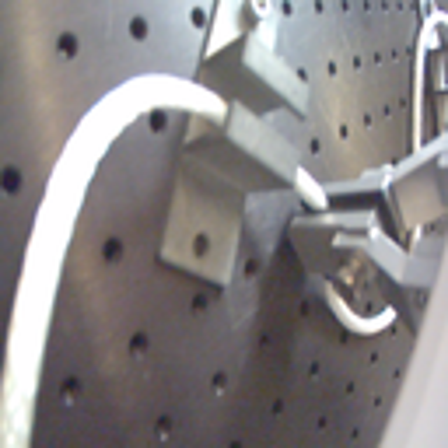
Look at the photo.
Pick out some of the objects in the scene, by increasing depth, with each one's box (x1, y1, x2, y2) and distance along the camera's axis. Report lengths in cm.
1. gray metal bracket: [161, 0, 308, 287], 12.2 cm
2. white cable: [326, 280, 396, 336], 18.3 cm
3. white cable: [413, 10, 448, 154], 23.9 cm

